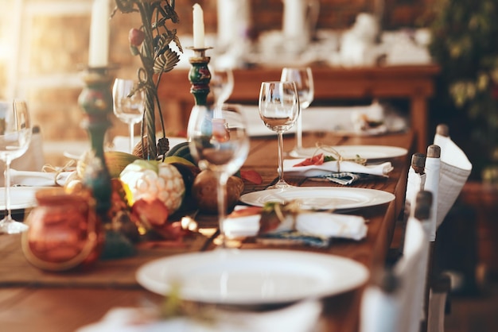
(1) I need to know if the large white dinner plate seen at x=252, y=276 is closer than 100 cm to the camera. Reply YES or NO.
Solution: NO.
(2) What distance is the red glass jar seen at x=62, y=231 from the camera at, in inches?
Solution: 61.0 in or so.
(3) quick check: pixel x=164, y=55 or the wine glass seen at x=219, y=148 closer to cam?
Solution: The wine glass seen at x=219, y=148 is closer.
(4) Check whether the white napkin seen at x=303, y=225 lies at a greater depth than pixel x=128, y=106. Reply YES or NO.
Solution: NO.
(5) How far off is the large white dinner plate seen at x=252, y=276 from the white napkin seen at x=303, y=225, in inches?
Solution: Roughly 8.5 in in a straight line.
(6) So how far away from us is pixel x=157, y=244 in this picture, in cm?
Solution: It's roughly 168.2 cm from the lens.
